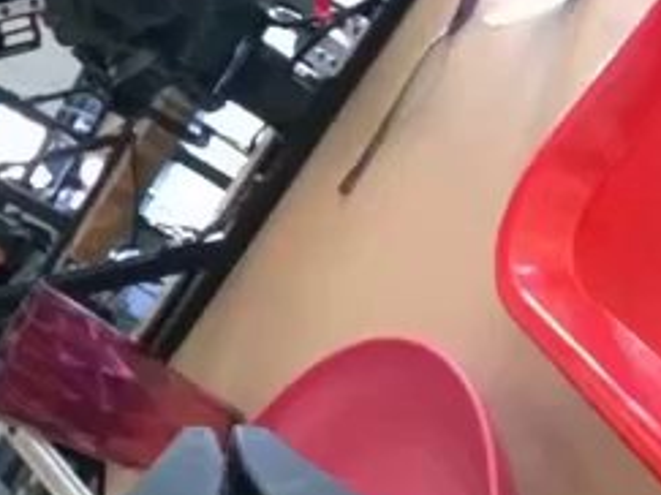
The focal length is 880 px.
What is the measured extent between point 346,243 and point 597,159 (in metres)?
0.228

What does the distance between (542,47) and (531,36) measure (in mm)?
19

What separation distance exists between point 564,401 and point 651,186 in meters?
0.088

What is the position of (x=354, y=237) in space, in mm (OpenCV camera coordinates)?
(13, -5, 586)

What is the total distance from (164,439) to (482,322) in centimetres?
22.6

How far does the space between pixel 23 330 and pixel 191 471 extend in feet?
1.456

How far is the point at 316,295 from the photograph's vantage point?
0.586 meters

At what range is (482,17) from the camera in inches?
23.72

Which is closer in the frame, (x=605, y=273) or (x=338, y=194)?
(x=605, y=273)

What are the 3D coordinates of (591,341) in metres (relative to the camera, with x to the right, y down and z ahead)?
(0.086, 0.033, 0.322)

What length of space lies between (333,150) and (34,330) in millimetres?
302

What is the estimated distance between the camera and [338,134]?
2.366 ft

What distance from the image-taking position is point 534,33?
0.525m

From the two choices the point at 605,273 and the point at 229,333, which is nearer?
the point at 605,273

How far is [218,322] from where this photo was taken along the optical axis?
2.404 feet

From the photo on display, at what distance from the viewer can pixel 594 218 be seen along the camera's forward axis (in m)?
0.378

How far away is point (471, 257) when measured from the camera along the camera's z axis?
0.451 meters

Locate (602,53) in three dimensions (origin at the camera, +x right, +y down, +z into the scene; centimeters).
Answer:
(12.2, -8.8, 45.2)

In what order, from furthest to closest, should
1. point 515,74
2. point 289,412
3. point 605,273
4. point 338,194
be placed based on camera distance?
1. point 338,194
2. point 515,74
3. point 289,412
4. point 605,273

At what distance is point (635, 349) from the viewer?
1.040ft

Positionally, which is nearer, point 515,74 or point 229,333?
point 515,74

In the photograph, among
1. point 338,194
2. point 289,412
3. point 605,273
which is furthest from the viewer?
point 338,194

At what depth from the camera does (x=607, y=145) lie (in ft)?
1.279
